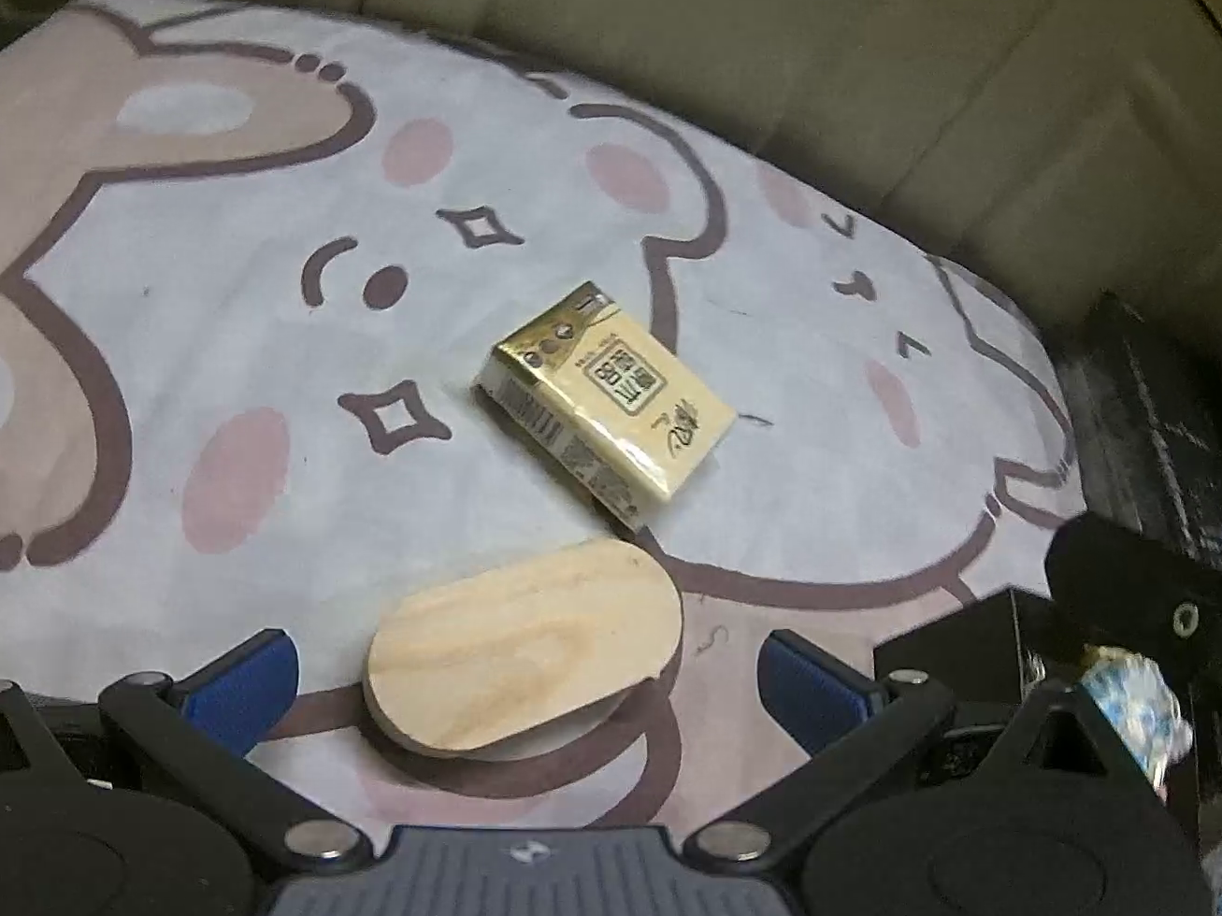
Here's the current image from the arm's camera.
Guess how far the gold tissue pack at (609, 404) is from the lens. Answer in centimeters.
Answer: 22.4 centimeters from the camera.
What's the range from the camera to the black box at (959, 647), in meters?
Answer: The camera is 0.206 meters from the black box at (959, 647).
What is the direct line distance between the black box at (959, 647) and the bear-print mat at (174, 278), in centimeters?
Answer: Approximately 31.2 centimeters.
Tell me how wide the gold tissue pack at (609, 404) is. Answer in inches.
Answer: Something like 2.9 inches.
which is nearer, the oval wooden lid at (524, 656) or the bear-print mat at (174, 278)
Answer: The oval wooden lid sits closer.
